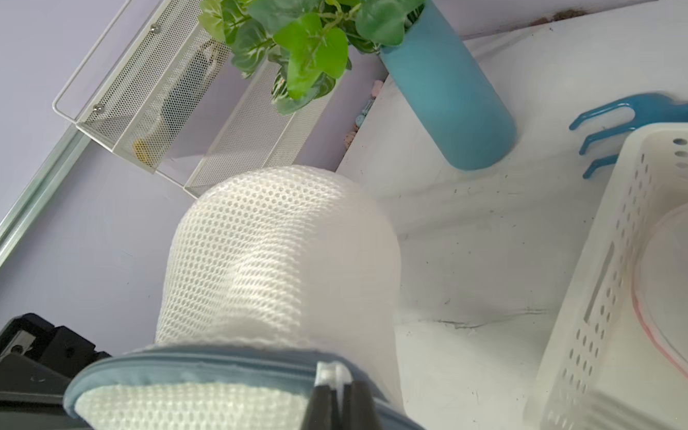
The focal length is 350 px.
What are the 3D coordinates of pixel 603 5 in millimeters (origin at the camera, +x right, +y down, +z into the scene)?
(347, -262, 463)

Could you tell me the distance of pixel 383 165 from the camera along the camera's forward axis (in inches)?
24.91

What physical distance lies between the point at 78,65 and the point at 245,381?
1.869 feet

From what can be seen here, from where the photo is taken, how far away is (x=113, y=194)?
548mm

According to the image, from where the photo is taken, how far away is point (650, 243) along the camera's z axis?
28.9 cm

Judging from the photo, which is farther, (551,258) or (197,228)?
(551,258)

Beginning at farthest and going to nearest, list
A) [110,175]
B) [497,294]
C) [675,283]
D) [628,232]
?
[110,175]
[497,294]
[628,232]
[675,283]

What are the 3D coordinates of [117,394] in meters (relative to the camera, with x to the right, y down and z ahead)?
(-0.077, 0.056, 0.117)

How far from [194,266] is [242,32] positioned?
0.236 meters

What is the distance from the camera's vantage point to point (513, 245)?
0.405 m

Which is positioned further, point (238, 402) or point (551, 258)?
point (551, 258)

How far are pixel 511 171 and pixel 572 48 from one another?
0.185m

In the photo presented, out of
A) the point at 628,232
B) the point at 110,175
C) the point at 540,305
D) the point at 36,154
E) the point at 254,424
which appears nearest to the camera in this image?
the point at 254,424

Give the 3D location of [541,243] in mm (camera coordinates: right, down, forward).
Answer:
(217, 28, 386)

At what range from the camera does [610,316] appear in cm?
30.3

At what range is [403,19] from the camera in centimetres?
23.6

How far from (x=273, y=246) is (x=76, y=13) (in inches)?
21.29

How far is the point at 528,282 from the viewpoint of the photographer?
37.7cm

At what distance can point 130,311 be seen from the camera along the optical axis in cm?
59.9

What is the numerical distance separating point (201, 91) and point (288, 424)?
459 mm

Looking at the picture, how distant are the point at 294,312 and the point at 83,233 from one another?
56.4 centimetres

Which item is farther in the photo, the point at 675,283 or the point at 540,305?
the point at 540,305

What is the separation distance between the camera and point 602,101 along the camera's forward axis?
1.342 feet
